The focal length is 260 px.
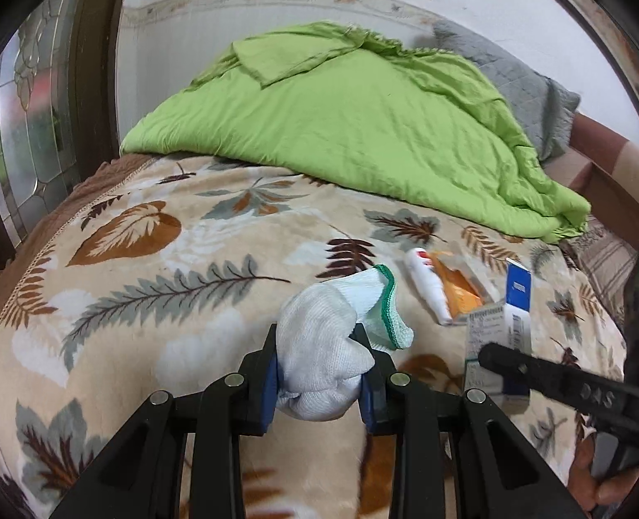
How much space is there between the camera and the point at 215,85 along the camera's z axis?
1.457 ft

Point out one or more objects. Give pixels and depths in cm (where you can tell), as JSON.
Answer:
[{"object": "grey pillow", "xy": [538, 97]}, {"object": "white spray bottle", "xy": [426, 283], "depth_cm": 26.8}, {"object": "green quilt", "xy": [360, 126], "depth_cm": 45.9}, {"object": "green cuff", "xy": [387, 306], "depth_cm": 13.0}, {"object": "leaf-patterned blanket", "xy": [153, 279], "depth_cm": 22.2}]

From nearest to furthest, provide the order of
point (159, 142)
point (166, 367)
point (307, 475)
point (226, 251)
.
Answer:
point (307, 475)
point (166, 367)
point (226, 251)
point (159, 142)

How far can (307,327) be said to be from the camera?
0.296 ft

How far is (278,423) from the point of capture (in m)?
0.146

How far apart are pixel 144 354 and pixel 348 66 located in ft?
2.125

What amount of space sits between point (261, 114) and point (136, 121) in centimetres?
76.6

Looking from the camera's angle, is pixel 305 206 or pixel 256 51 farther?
pixel 256 51

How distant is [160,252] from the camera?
0.252 meters

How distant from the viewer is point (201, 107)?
413mm

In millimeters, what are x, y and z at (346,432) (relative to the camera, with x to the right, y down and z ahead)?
(19, 122, 149)

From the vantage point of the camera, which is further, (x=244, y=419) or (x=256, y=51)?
(x=256, y=51)

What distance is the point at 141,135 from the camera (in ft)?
1.344

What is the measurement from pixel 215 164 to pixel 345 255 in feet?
1.032

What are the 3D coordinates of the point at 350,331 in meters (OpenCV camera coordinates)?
(0.012, 0.027, 0.093)

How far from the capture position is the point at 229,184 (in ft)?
1.248

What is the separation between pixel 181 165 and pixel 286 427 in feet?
1.556

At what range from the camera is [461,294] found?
25.7 cm
